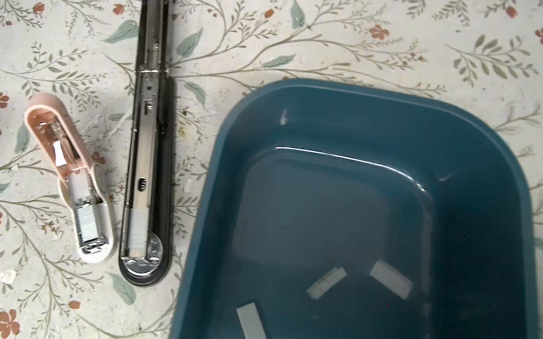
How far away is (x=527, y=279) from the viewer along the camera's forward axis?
0.192 m

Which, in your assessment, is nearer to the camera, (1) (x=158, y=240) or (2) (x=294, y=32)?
(1) (x=158, y=240)

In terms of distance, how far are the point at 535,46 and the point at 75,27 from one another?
15.14 inches

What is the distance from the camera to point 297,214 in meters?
0.251

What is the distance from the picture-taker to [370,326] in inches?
9.22

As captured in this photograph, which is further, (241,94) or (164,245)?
(241,94)

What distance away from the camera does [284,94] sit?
0.698 ft

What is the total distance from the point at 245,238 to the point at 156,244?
0.205 feet

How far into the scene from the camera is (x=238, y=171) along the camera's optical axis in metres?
0.245

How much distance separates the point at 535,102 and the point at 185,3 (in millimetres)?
288

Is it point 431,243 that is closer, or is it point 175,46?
point 431,243

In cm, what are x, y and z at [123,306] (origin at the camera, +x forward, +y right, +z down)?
(22.1, -10.3, 9.0)

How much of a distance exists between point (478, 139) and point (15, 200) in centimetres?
31.4

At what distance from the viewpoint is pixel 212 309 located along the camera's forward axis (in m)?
0.222

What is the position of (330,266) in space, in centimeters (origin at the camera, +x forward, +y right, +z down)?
(24.3, 3.7, 6.2)

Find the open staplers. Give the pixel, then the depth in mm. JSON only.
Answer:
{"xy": [81, 190], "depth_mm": 221}

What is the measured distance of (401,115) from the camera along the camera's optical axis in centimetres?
22.4

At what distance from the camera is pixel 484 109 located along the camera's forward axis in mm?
293
